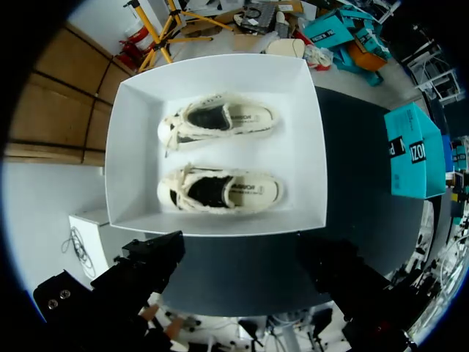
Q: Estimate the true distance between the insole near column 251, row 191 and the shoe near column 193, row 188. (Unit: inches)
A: 4.6
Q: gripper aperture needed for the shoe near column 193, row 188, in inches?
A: 3.0
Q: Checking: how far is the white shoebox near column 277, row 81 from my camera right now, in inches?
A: 10.9
